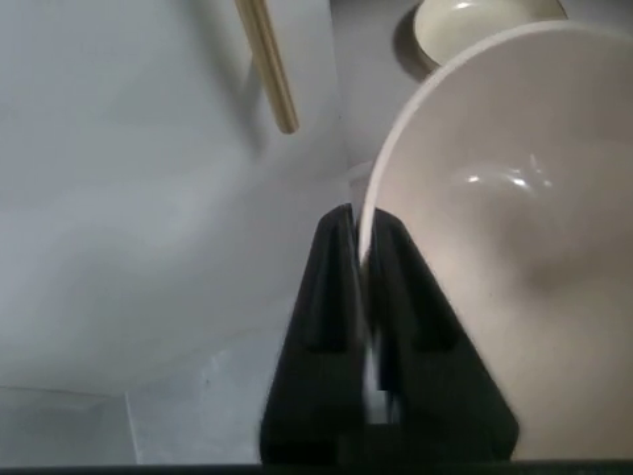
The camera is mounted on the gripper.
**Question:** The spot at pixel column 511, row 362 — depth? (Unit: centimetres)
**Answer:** Around 15.8 cm

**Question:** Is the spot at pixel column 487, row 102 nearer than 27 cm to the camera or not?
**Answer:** Yes

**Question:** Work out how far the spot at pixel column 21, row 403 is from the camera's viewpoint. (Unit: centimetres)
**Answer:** Around 50.3 cm

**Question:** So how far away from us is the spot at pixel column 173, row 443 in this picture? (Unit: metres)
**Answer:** Around 0.666 m

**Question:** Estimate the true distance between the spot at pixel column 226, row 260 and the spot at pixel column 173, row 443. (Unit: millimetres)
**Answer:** Around 425 mm

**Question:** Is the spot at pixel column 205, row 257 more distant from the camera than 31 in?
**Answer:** No

